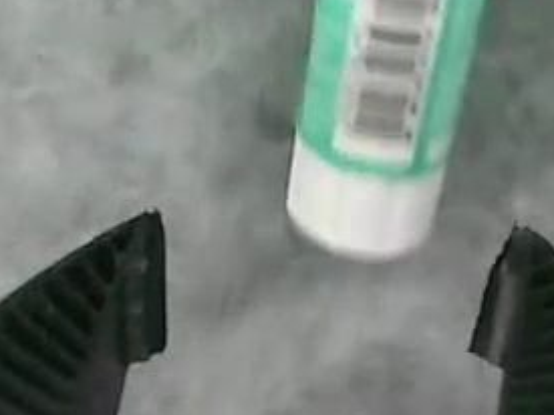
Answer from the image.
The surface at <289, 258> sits 14.3 cm from the camera.
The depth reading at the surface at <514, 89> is 12.7 cm.
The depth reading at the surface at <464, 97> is 12.8 cm.
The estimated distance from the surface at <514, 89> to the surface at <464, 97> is 0.7 cm.
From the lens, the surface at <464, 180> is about 13.5 cm away.
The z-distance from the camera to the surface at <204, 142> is 13.3 cm.
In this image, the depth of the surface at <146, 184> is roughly 13.7 cm.
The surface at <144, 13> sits 12.2 cm from the camera.
